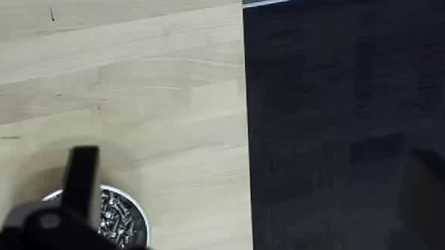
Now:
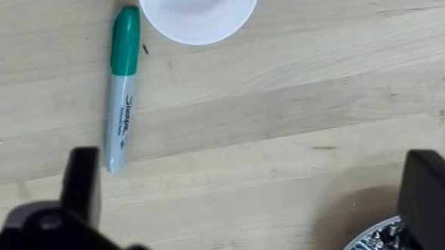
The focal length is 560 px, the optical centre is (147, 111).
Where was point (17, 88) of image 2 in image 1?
out of view
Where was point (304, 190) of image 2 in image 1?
out of view
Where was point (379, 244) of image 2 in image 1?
hidden
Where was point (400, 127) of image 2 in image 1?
[68, 120]
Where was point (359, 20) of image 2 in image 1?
[22, 38]
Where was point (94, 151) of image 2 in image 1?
on the gripper
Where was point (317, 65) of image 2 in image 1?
out of view
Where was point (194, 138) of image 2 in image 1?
out of view
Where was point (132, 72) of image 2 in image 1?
out of view
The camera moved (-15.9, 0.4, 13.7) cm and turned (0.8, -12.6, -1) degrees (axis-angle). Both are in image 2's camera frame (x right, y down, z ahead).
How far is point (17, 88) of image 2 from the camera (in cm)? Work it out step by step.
In image 1: out of view, so can't triangulate
Depth: about 44.1 cm
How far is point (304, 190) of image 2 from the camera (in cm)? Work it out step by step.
In image 1: out of view, so can't triangulate
Depth: about 47.9 cm
